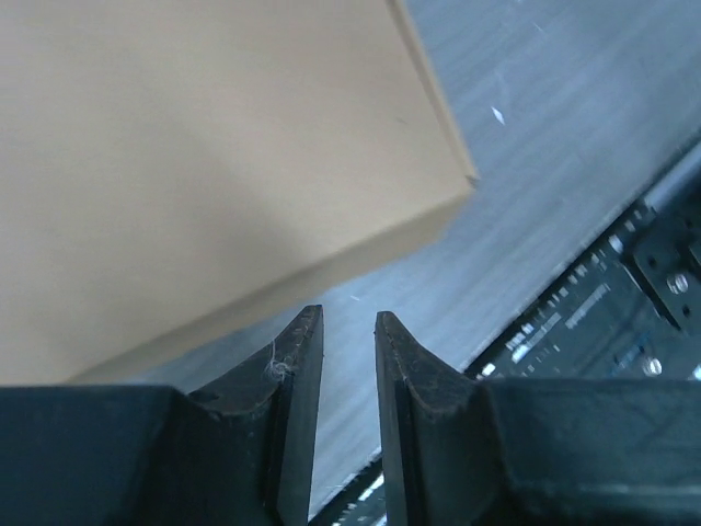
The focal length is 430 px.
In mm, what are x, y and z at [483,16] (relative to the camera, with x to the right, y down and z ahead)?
(79, -147, 252)

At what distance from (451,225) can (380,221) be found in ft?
0.288

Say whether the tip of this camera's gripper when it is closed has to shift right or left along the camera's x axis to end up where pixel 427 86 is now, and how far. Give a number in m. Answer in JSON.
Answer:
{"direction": "right", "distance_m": 0.033}

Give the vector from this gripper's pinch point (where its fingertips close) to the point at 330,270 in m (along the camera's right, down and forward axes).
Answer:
(-0.006, -0.015, 0.030)

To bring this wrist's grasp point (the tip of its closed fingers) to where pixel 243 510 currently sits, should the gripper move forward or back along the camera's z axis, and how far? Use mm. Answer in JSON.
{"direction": "back", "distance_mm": 88}

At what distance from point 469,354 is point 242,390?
0.185m

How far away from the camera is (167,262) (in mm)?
148

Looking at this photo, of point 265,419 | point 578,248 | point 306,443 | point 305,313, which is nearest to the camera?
point 265,419

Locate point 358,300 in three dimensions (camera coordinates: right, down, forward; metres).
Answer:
(0.004, 0.018, 0.224)

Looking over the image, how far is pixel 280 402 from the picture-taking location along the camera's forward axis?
7.5cm

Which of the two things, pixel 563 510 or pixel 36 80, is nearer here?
pixel 563 510

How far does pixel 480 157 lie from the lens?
247mm

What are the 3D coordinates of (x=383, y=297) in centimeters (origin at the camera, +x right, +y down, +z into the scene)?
(1.8, 1.7, 22.8)

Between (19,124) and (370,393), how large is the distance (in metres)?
0.184

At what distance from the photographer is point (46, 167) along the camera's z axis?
0.139 m

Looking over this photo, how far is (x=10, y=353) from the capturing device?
138 mm

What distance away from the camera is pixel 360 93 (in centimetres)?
16.5

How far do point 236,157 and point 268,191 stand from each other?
0.017 meters

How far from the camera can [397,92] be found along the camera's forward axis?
0.552ft

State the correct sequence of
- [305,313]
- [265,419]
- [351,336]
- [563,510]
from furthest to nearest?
[351,336], [305,313], [265,419], [563,510]

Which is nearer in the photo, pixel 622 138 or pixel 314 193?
pixel 314 193

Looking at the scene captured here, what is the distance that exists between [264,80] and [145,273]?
8.1 cm

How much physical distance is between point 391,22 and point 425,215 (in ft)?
0.255

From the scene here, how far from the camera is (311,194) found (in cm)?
15.9

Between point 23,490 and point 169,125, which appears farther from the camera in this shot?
point 169,125

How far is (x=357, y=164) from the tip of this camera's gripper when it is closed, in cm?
5.7

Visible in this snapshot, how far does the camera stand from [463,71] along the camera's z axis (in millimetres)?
247
